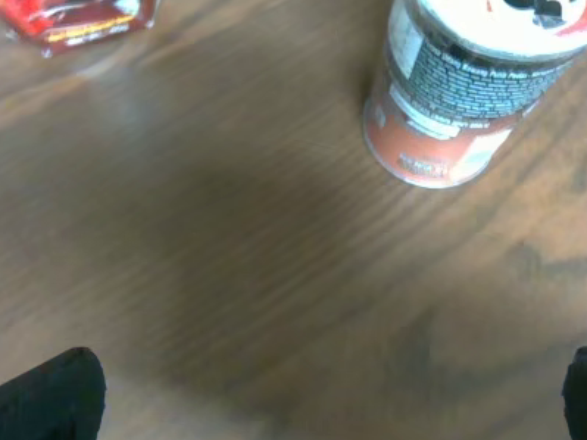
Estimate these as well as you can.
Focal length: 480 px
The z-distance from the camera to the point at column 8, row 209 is 8.8 inches.
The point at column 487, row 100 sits 6.3 inches from the camera.
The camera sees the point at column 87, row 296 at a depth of 8.2 inches.
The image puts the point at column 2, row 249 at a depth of 8.5 inches.
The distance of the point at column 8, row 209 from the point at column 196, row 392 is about 4.7 inches.
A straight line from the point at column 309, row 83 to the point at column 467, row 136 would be 3.8 inches long.
